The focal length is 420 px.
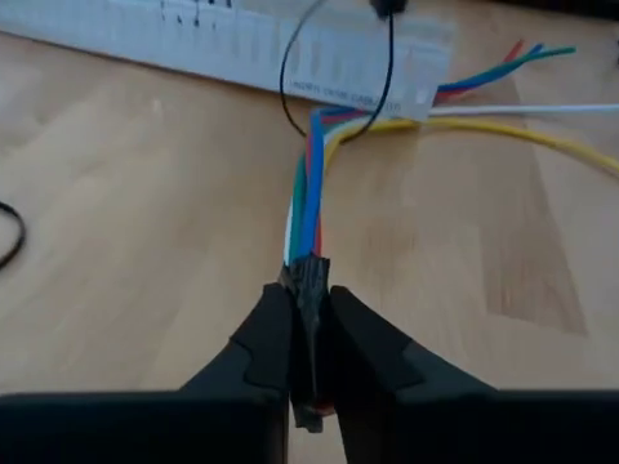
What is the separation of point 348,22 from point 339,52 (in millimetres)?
18

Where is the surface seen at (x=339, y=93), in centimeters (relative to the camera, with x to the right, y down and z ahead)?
(1.9, -9.2, 28.2)

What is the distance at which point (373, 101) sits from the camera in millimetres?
279

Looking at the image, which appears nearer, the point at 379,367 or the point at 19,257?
the point at 379,367

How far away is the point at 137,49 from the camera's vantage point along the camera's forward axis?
301 mm

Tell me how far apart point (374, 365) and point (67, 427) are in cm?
4.7

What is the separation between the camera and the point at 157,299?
0.555 feet

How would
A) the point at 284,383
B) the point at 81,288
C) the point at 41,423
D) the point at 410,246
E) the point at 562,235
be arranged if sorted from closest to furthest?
the point at 41,423 → the point at 284,383 → the point at 81,288 → the point at 410,246 → the point at 562,235

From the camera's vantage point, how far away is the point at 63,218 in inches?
7.58

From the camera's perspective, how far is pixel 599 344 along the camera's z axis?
185 mm

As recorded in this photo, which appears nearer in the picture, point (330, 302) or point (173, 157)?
point (330, 302)

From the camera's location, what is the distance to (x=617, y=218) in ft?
0.821

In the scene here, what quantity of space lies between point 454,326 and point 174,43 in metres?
0.262

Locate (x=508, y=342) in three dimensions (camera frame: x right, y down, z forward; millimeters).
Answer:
(82, 46, 179)

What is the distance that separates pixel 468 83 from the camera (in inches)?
13.08

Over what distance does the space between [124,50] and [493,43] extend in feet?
1.122

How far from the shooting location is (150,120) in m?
0.260

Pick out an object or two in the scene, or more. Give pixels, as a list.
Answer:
- cables (310, 193)
